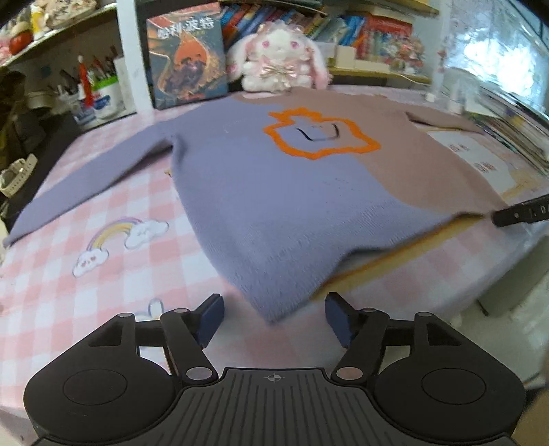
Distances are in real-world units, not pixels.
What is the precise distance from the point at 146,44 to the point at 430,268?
652 millimetres

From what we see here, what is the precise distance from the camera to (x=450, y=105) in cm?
52.1

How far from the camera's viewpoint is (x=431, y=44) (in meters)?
0.570

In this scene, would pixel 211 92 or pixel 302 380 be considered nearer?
pixel 302 380

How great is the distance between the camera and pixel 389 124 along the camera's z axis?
36.5 cm

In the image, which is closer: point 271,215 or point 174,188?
point 271,215

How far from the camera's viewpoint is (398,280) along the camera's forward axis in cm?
17.3

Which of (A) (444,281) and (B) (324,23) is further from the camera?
(B) (324,23)

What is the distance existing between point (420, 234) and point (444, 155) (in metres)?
0.195

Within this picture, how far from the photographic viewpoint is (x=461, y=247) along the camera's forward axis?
7.58 inches

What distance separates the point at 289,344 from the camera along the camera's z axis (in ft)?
0.470

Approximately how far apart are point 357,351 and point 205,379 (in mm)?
45

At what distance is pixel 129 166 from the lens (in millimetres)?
282

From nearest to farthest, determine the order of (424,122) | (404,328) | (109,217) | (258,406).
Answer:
(258,406) < (404,328) < (109,217) < (424,122)

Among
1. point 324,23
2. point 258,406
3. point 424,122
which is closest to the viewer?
point 258,406

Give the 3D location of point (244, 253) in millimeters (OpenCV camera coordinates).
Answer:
(-22, 12, 185)

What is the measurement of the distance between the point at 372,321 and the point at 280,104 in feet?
1.414

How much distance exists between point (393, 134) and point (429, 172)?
0.340ft

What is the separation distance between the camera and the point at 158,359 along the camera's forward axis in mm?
131

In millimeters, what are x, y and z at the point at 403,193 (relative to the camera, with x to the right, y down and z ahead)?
(129, -43, 234)

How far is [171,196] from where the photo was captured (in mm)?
248

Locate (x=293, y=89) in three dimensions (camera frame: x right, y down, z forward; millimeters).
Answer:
(38, -306, 470)

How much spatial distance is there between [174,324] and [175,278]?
0.323ft
